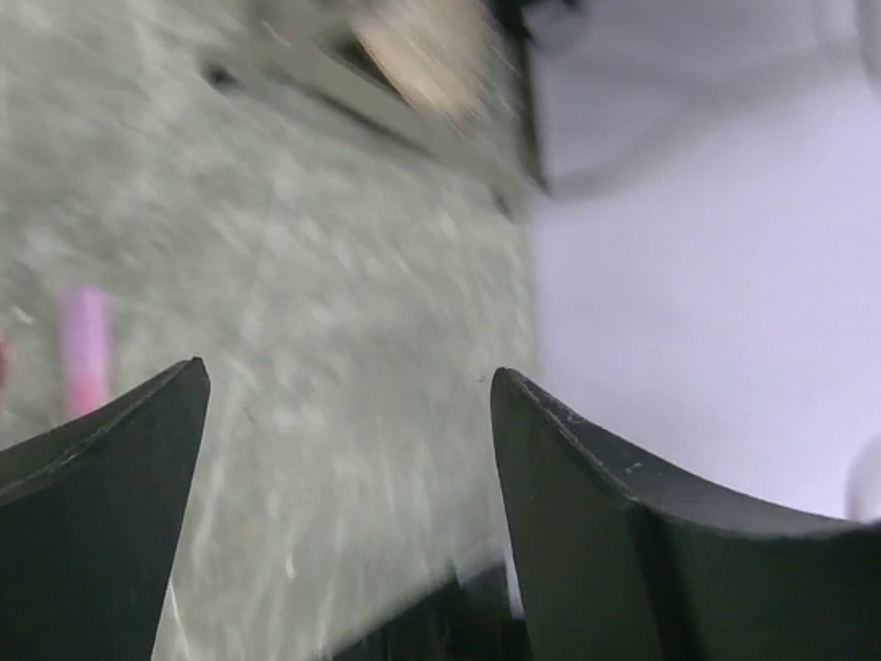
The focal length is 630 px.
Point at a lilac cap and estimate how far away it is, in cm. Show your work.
Pixel: (84, 304)
Edges: (61, 352), (108, 352)
Size in the image = 108 - 61 = 47 px
Real size ≈ 2.4 cm
Depth = focal length * real size / size in the image = 630 * 2.4 / 47 = 32.2 cm
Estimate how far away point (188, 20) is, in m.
0.397
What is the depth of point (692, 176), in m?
0.694
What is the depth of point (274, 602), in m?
0.420
